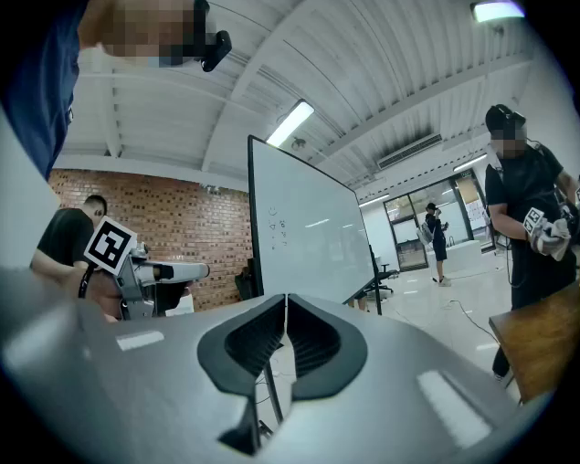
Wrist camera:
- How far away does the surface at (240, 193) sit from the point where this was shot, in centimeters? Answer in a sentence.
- The surface at (240, 193) lies at roughly 215.9 centimeters from the camera.
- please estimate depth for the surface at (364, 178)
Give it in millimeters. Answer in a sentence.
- The range from the camera to the surface at (364, 178) is 2780 millimeters.
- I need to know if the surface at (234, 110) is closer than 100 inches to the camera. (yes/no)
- Yes.
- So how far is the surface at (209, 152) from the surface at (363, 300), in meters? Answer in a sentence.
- The surface at (209, 152) and the surface at (363, 300) are 3.064 meters apart.
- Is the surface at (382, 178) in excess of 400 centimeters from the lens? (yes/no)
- No.
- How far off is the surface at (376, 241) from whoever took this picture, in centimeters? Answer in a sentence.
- Looking through the camera, the surface at (376, 241) is about 336.6 centimeters away.
